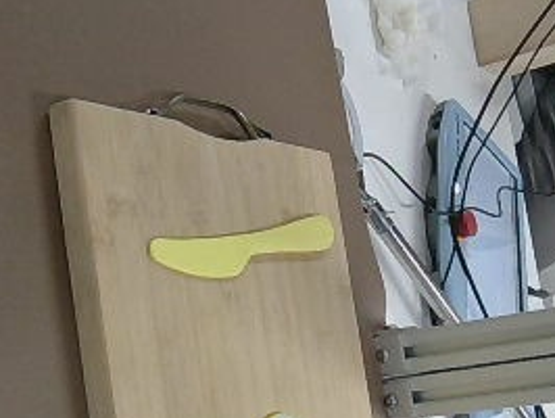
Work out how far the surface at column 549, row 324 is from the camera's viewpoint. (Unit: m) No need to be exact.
0.61
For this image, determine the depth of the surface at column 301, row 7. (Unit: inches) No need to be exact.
28
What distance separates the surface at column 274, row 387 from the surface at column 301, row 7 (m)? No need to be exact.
0.29
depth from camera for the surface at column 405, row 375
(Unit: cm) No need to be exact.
67
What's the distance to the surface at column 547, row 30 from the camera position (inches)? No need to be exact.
50
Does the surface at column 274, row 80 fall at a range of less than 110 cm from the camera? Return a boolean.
true
